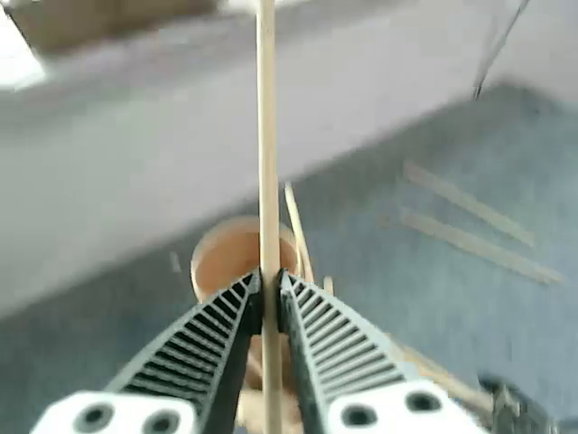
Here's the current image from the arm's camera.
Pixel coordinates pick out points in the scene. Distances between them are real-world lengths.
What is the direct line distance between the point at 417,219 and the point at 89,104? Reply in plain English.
The point at 89,104 lies at a distance from the point at 417,219 of about 14.9 in.
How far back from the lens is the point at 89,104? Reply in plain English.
The estimated depth of the point at 89,104 from the camera is 15.8 in.
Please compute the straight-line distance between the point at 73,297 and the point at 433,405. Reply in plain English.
In the real scene, the point at 73,297 and the point at 433,405 are separated by 19.4 in, point to point.
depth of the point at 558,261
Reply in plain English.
The point at 558,261 has a depth from the camera of 17.0 in.
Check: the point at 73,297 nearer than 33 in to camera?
yes
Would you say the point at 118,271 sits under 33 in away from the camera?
yes
